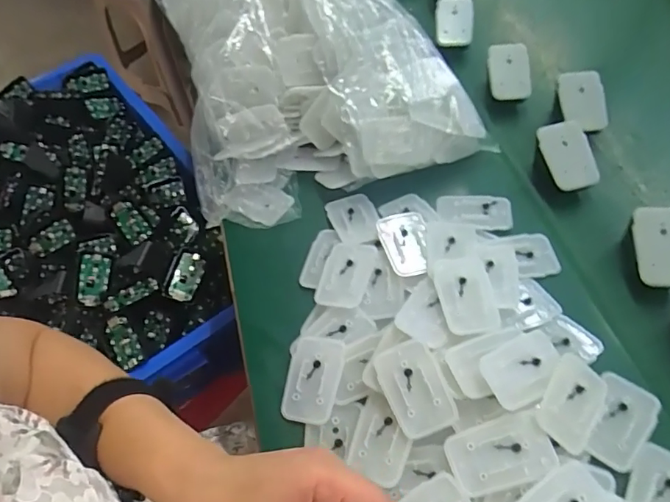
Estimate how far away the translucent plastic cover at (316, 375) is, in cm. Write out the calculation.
Opposite edges: (322, 337), (304, 424)
Actual size ~ 7.1 cm
Apparent size = sqrt((322 - 304)**2 + (424 - 337)**2) = 89 px
Focal length ~ 480 px
Distance from the camera = focal length * actual size / apparent size = 480 * 7.1 / 89 = 38.3 cm
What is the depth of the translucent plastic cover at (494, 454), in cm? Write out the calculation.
Opposite edges: (452, 474), (548, 437)
Actual size ~ 7.0 cm
Apparent size = sqrt((548 - 452)**2 + (474 - 437)**2) = 103 px
Distance from the camera = focal length * actual size / apparent size = 480 * 7.0 / 103 = 32.6 cm
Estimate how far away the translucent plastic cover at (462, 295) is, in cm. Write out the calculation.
Opposite edges: (454, 258), (478, 334)
Actual size ~ 6.5 cm
Apparent size = sqrt((478 - 454)**2 + (334 - 258)**2) = 80 px
Distance from the camera = focal length * actual size / apparent size = 480 * 6.5 / 80 = 39.0 cm
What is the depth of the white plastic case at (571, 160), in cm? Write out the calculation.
Opposite edges: (556, 123), (580, 189)
Actual size ~ 6.8 cm
Apparent size = sqrt((580 - 556)**2 + (189 - 123)**2) = 70 px
Distance from the camera = focal length * actual size / apparent size = 480 * 6.8 / 70 = 46.6 cm
